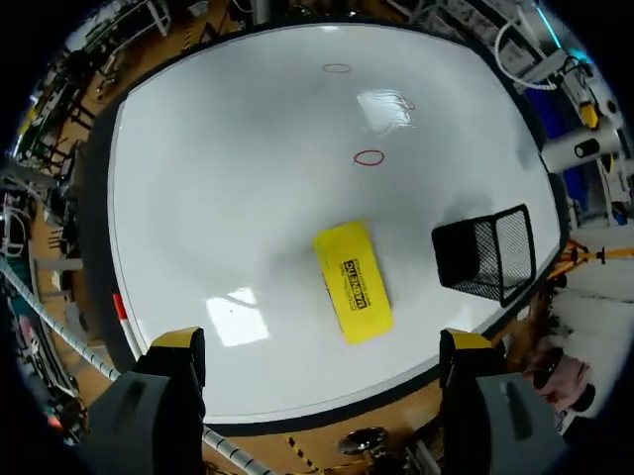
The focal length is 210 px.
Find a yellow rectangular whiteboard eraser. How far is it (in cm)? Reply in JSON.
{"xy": [344, 251], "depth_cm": 18.2}
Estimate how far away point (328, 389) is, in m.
0.198
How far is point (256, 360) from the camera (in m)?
0.193
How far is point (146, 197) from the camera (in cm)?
18.8
